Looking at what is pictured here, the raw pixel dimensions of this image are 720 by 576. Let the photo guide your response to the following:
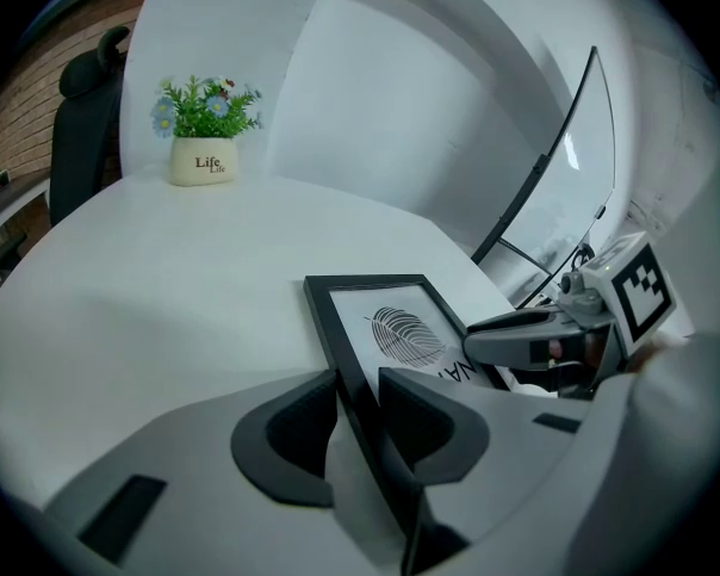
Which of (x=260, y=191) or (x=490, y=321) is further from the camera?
(x=260, y=191)

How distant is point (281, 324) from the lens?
12.2 centimetres

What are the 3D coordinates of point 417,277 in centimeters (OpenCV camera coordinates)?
(7.0, -1.3, 21.2)

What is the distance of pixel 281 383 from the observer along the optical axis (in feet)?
0.317

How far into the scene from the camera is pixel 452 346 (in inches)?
6.33

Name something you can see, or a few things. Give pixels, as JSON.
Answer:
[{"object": "pot", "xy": [204, 158]}]

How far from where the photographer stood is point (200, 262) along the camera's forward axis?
125 mm

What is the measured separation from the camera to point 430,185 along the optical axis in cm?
64.8

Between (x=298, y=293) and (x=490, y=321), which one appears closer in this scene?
(x=298, y=293)

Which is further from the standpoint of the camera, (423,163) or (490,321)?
(423,163)

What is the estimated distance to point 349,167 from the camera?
0.534 meters

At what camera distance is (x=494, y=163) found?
0.613 meters

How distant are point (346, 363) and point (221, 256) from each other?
0.144 meters

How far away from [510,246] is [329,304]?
2.560 ft

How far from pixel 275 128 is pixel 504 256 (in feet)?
5.076

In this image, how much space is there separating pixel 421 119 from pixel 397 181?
23.9cm

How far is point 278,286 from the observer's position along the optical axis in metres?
0.144

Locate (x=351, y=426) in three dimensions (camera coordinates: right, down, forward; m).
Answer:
(-0.005, 0.088, 0.099)
